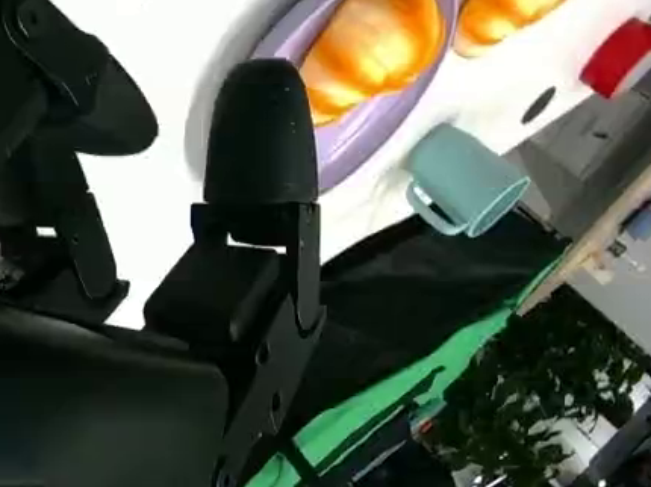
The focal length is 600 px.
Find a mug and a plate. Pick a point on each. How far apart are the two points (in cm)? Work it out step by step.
Mug: at (465, 179), depth ~ 55.5 cm
Plate: at (347, 145), depth ~ 45.9 cm
Gap across the image ~ 12.9 cm
Depth gap = 55.5 - 45.9 = 9.6 cm
Distance = sqrt(gap across the image**2 + depth gap**2) = sqrt(12.9**2 + 9.6**2) = 16.1 cm
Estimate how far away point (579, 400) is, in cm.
391.7
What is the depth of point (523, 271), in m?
1.137
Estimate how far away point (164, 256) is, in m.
0.438
